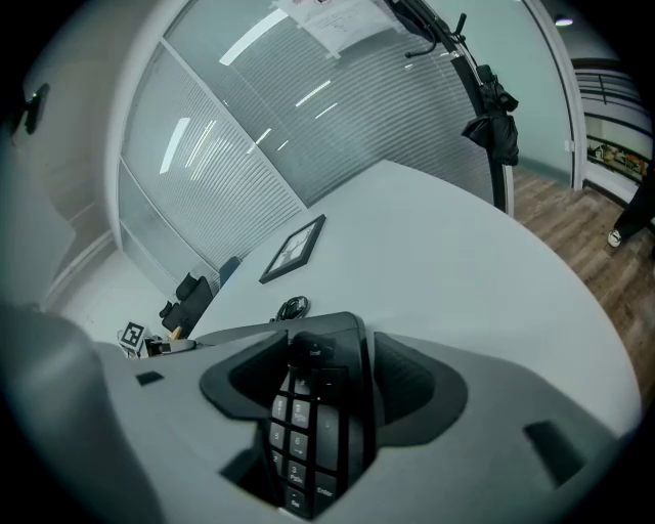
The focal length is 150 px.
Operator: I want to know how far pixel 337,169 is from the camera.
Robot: 656 mm.
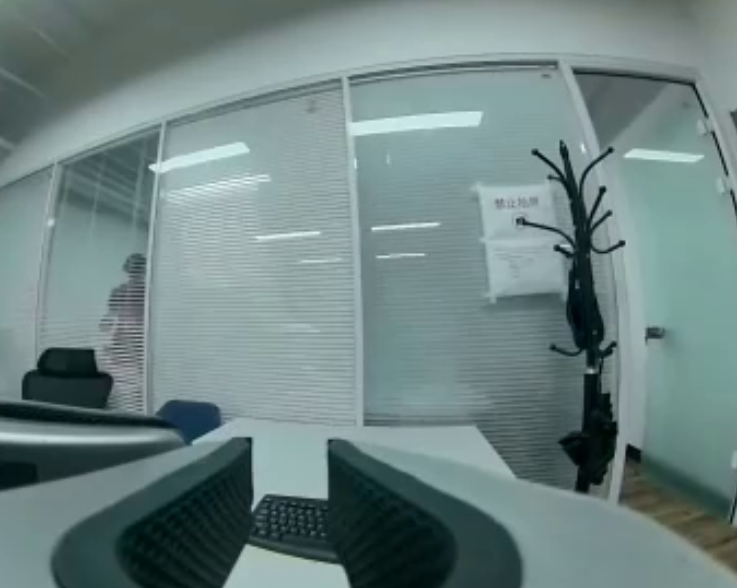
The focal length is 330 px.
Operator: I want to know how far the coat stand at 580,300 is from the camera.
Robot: 1039 mm.
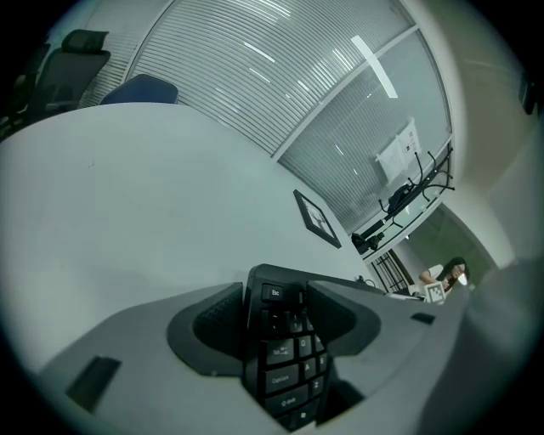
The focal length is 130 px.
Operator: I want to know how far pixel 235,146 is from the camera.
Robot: 389 mm.
